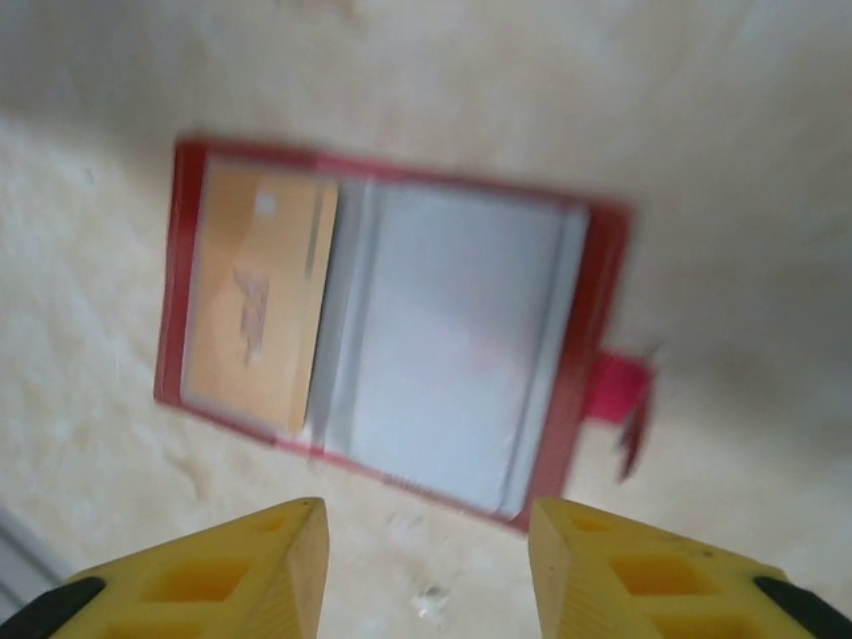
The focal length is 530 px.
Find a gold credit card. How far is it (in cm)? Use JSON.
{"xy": [264, 232], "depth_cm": 17.8}
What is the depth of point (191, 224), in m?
0.190
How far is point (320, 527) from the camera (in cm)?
8.8
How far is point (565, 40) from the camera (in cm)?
14.7
